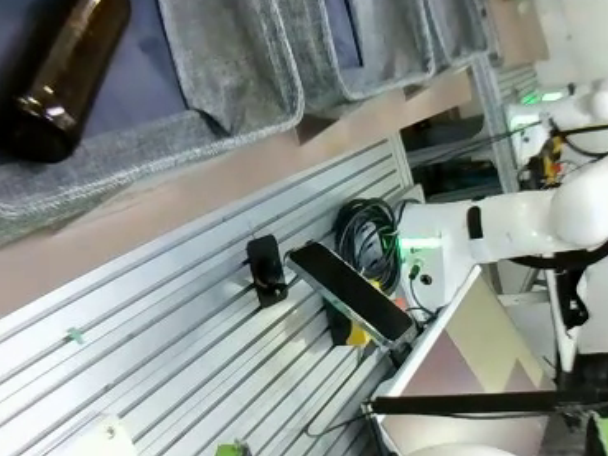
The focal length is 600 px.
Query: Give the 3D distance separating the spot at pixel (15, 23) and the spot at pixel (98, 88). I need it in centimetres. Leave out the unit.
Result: 7.5
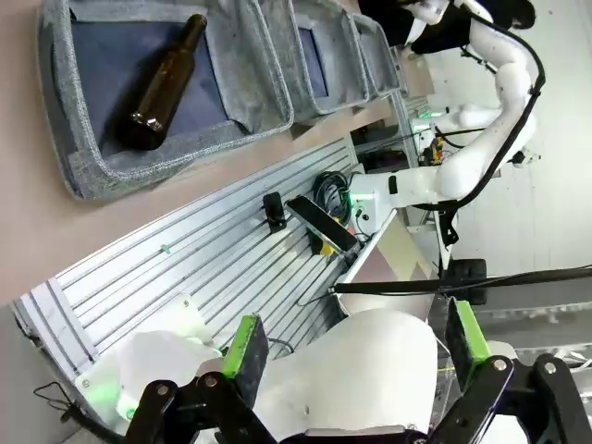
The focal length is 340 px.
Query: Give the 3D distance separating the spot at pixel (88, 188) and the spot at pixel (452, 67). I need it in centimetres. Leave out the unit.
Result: 343.5
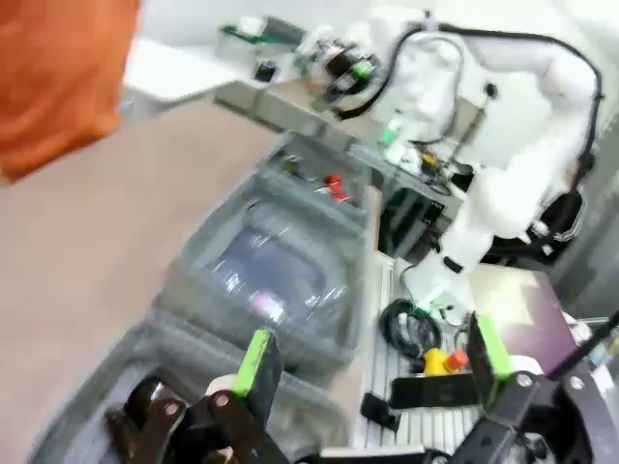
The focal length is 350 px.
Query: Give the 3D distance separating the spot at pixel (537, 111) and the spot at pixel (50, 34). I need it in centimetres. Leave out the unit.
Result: 342.9
